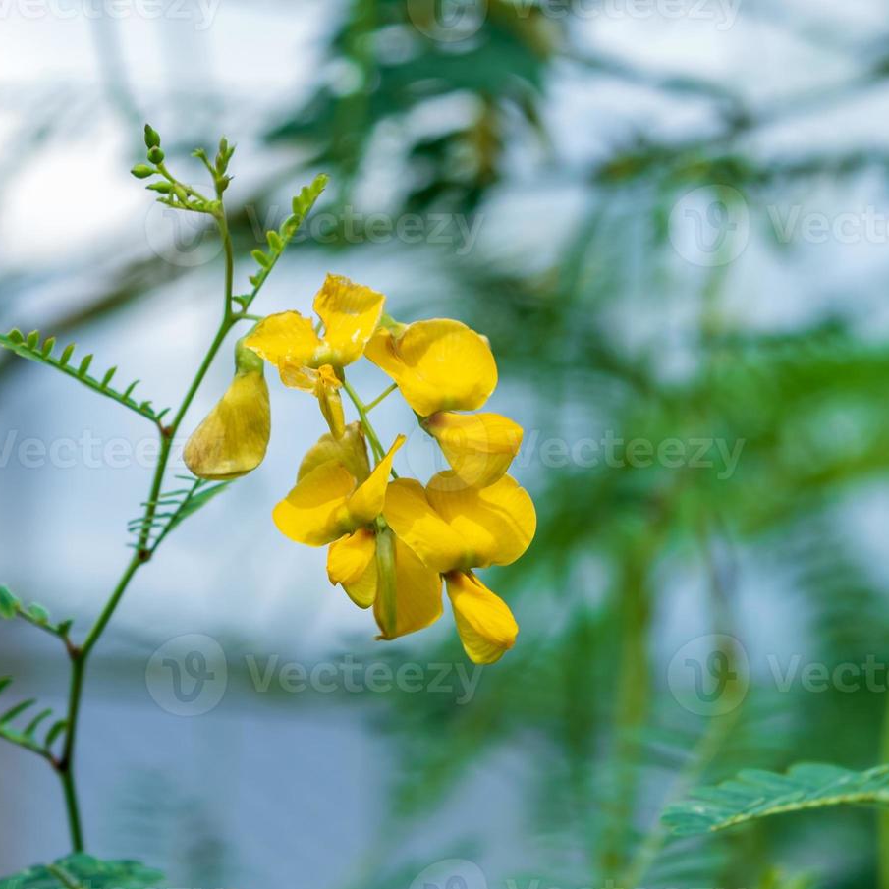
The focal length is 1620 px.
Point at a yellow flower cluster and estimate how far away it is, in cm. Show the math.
Pixel: (372, 500)
Edge pixels: (280, 313), (513, 641)
Apparent span = sqrt((513 - 280)^2 + (641 - 313)^2) = 402 px
True span: about 4.9 cm
Distance = focal length * true span / apparent span = 1620 * 4.9 / 402 = 19.7 cm
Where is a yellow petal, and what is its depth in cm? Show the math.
Pixel: (437, 364)
Edge pixels: (369, 342), (496, 383)
Apparent span = sqrt((496 - 369)^2 + (383 - 342)^2) = 133 px
True span: about 1.7 cm
Distance = focal length * true span / apparent span = 1620 * 1.7 / 133 = 20.7 cm
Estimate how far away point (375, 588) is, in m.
0.193
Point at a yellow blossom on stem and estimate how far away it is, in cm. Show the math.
Pixel: (234, 425)
Edge pixels: (212, 478), (261, 358)
Apparent span = sqrt((261 - 212)^2 + (478 - 358)^2) = 130 px
True span: about 1.5 cm
Distance = focal length * true span / apparent span = 1620 * 1.5 / 130 = 18.7 cm
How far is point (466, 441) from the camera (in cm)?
19.5
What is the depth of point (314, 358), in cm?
19.3
